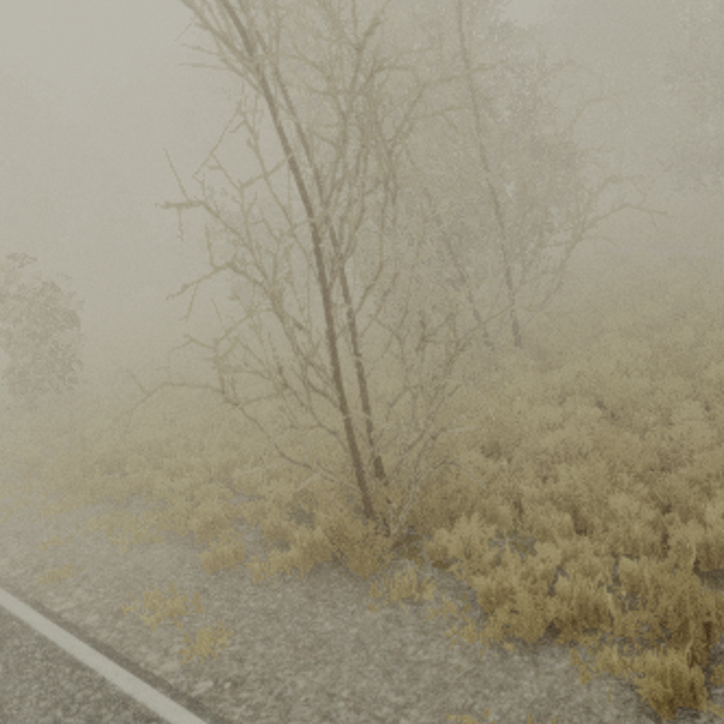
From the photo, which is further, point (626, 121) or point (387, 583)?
point (626, 121)

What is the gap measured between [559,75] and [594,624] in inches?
1248

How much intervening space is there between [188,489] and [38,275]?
779cm

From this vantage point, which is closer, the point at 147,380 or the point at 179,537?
the point at 179,537

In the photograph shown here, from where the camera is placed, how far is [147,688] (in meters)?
5.97

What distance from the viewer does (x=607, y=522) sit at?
752cm

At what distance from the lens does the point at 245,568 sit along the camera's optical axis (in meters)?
7.92

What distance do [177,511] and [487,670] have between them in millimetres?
5107

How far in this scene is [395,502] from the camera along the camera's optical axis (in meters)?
7.70

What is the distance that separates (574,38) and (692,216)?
38.5ft

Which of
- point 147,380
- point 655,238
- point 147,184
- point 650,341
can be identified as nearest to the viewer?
point 650,341

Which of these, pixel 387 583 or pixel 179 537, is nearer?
pixel 387 583

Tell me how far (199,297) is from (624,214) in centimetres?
1969

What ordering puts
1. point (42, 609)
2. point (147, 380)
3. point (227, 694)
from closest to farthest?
point (227, 694) < point (42, 609) < point (147, 380)

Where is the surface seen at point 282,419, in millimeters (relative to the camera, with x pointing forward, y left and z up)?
(12802, 1486, -983)

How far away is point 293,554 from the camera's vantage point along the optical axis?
7.43 metres

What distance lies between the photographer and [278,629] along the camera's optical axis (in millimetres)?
6730

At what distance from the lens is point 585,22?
29.8 m

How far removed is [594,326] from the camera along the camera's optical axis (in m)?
14.3

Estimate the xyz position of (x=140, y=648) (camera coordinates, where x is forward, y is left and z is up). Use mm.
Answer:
(6738, 2101, -2650)
